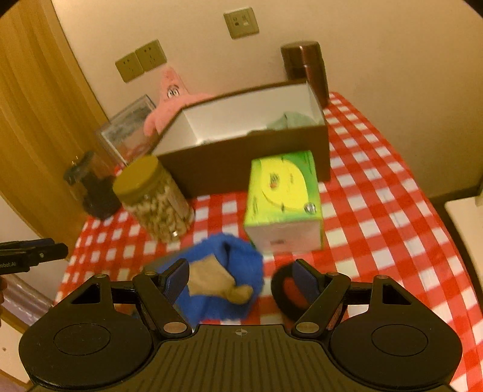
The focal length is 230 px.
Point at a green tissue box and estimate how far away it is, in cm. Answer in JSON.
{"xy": [284, 199], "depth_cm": 27.6}
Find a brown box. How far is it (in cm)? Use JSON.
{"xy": [241, 163], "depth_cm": 37.6}
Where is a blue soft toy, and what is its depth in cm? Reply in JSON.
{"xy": [238, 259], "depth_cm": 32.6}
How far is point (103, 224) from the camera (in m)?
0.52
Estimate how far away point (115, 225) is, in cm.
49.8
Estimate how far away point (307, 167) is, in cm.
30.2
